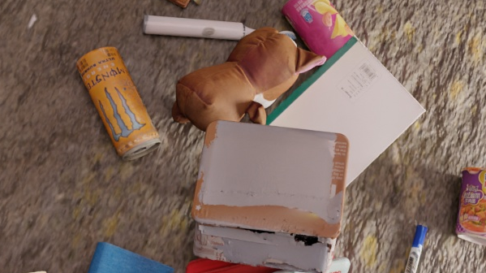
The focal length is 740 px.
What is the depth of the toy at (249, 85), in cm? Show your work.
Endpoints: (173, 120), (295, 42)
Physical size ~ 19.8 cm
Apparent size = sqrt((295 - 173)**2 + (120 - 42)**2) = 145 px
Depth = focal length * physical size / apparent size = 740 * 19.8 / 145 = 101.0 cm
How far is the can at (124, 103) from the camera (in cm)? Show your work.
Endpoints: (91, 50), (143, 156)
Physical size ~ 15.5 cm
Apparent size = sqrt((143 - 91)**2 + (156 - 50)**2) = 118 px
Depth = focal length * physical size / apparent size = 740 * 15.5 / 118 = 97.2 cm
